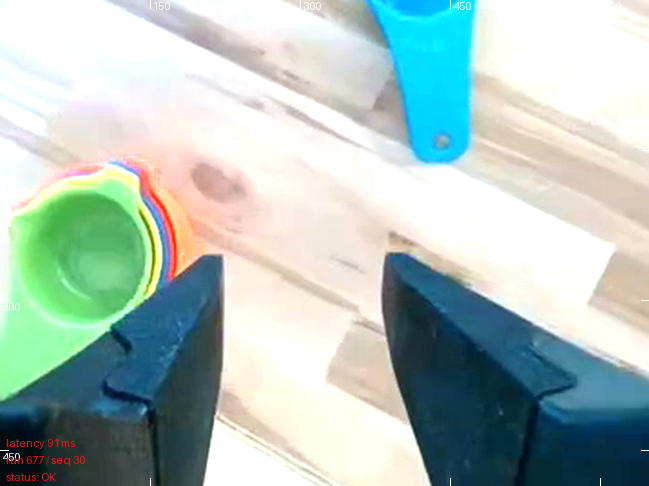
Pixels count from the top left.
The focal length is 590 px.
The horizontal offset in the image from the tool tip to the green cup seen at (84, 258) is 9 cm left.
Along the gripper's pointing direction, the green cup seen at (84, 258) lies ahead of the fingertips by 15 cm.
